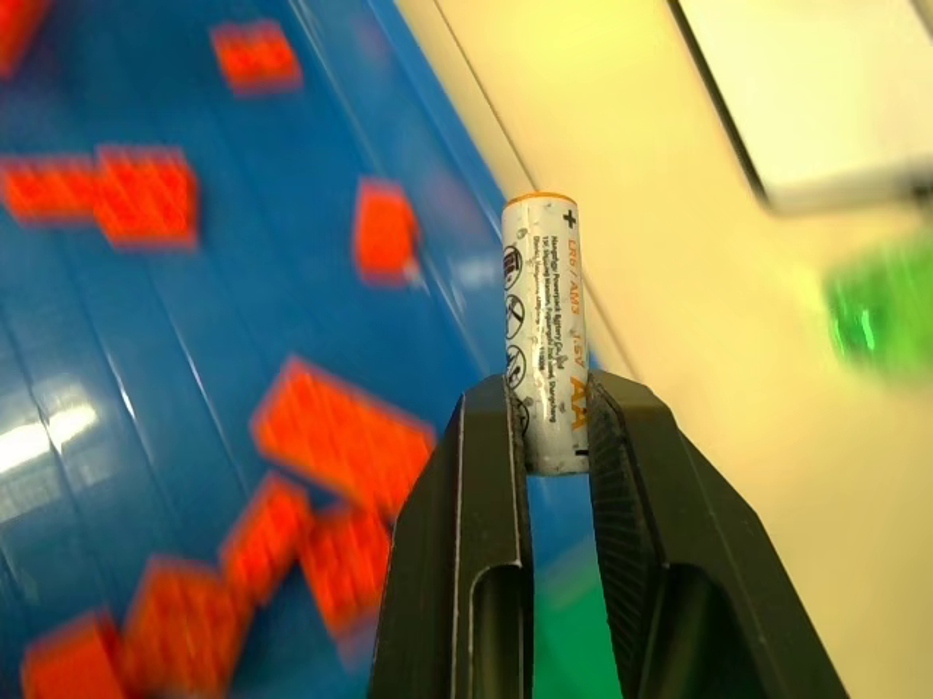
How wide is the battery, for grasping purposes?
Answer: 1.3 centimetres.
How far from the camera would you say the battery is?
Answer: 9.7 centimetres.
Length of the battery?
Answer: 4.9 centimetres.
